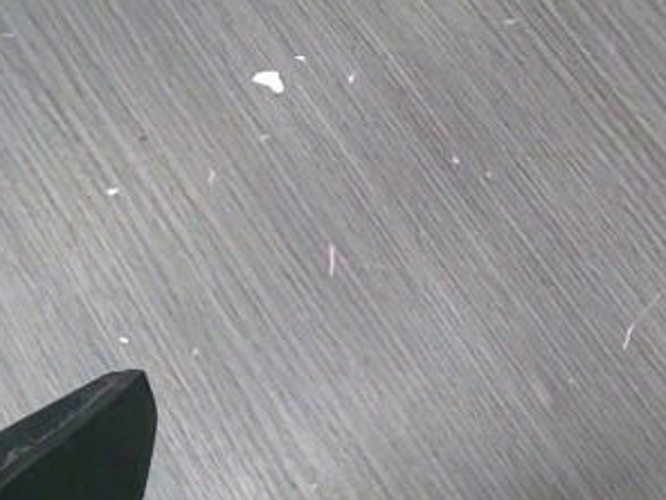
**Question:** which is nearer, point (61, 415) or point (307, 327)
Tell me briefly.
**Answer:** Point (61, 415) sits closer.

**Question:** Report the point-to-point distance between point (662, 397) and point (307, 327). Tell me briefly.
**Answer:** Roughly 112 mm.

**Question:** Point (496, 106) and point (471, 433): distance? Tell me briefly.
**Answer:** I get 105 mm.

